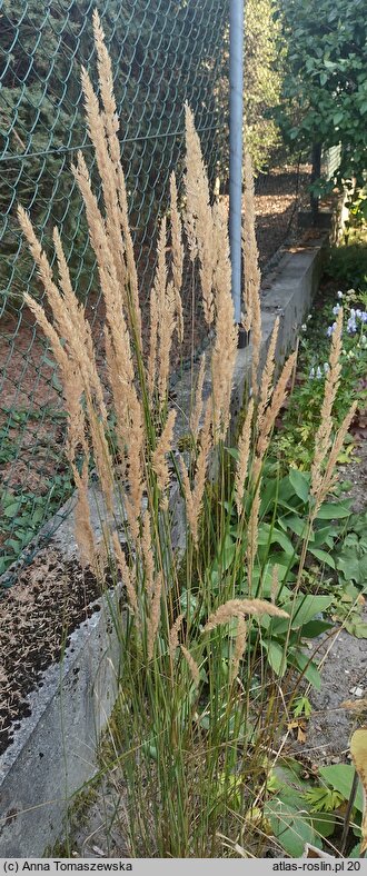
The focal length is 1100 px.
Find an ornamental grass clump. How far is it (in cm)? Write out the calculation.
Pixel: (219, 566)
Opposite edges: (99, 26), (219, 853)
Apparent span = sqrt((219 - 99)^2 + (853 - 26)^2) = 836 px
Real span: about 140.0 cm
Depth = focal length * real span / apparent span = 1100 * 140.0 / 836 = 184.2 cm
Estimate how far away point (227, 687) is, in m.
1.89
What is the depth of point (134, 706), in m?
1.83
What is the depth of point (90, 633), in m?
2.08
